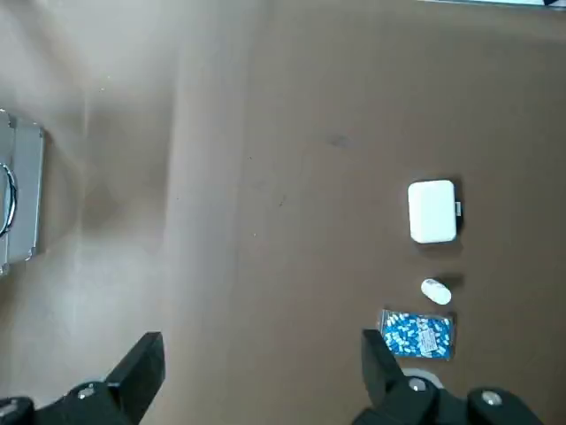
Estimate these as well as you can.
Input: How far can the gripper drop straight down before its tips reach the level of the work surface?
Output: Around 484 mm
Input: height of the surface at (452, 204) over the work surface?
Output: Around 35 mm
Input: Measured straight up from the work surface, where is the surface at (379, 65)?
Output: Around 0 mm
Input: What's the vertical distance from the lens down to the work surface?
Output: Around 636 mm
